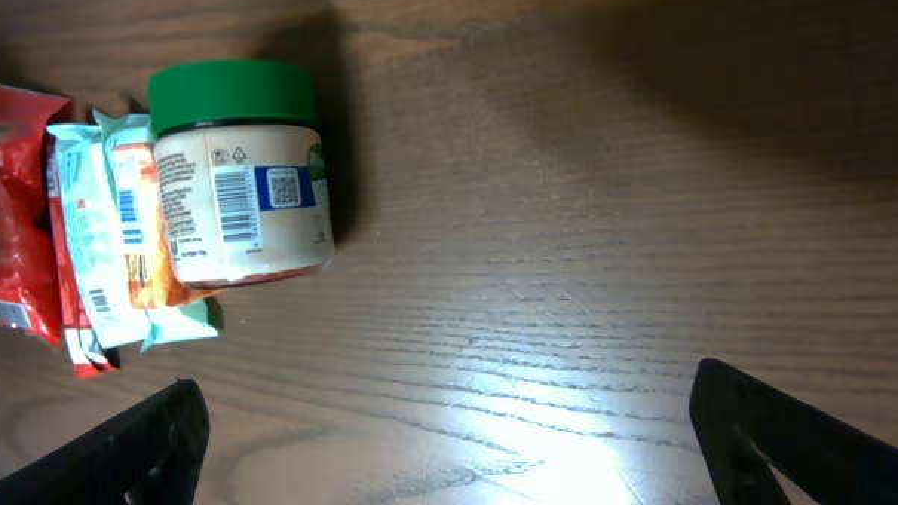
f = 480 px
tcp to the jar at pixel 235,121 along the approach axis, how far
A) 11.0 centimeters
B) 19.4 centimeters
C) 6.2 centimeters
D) 3.5 centimeters
Answer: A
how much left or right till im lined up with the jar
A) 7.6 centimeters to the right
B) 7.6 centimeters to the left
Answer: B
Depth of the red snack packet at pixel 11,259 from the viewer?
A) 28.8 centimeters
B) 41.1 centimeters
Answer: A
The red snack packet at pixel 11,259 right of the gripper?
A) No
B) Yes
Answer: A
